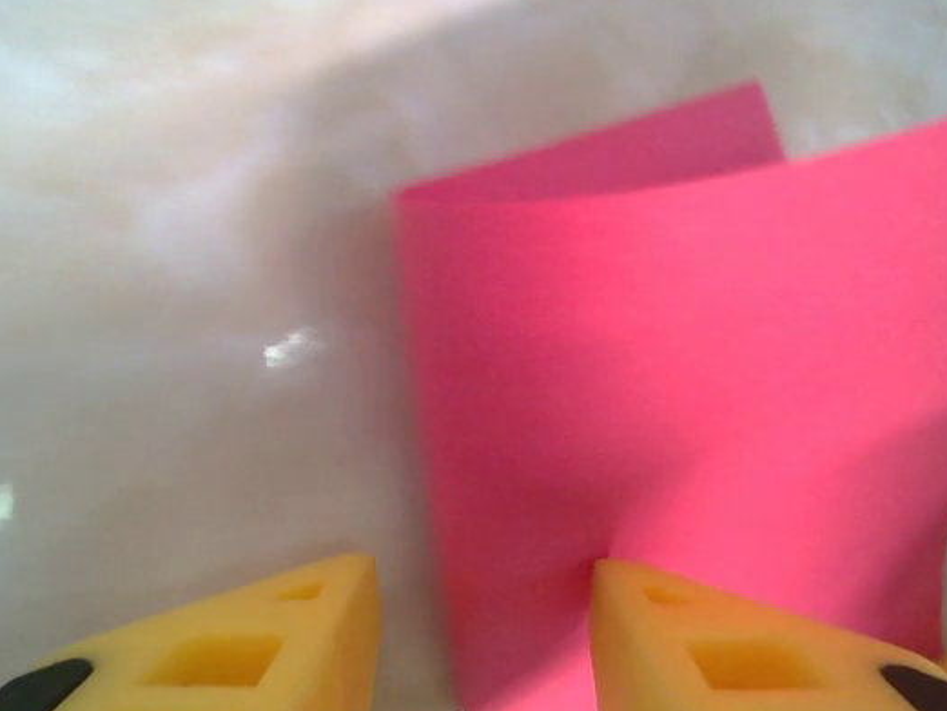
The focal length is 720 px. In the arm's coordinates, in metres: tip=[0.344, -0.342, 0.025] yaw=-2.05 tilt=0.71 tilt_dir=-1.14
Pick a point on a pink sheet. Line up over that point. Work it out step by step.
Pink sheet: pixel (715, 360)
Going straight down, the gripper lands at: (457, 576)
Offset right in the picture ≈ 0.046 m
Offset up in the picture ≈ 0.032 m
Picture right, in the arm's axes = (cos(yaw), sin(yaw)) = (cos(-2.05), sin(-2.05)) = (-0.461, -0.887)
Picture up, in the arm's axes = (-sin(yaw), cos(yaw)) = (0.887, -0.461)
Move = offset right × picture right + offset up × picture up = 0.046 × (-0.461, -0.887) + 0.032 × (0.887, -0.461) = (0.007, -0.056) m
New position = tip + move = (0.344, -0.342) + (0.007, -0.056) = (0.351, -0.398) m
Distance to move = √(0.007² + (-0.056)²) = 0.056 m
Lined up before the move (within 0.02 m)? 0.056 ≥ 0.02, so no
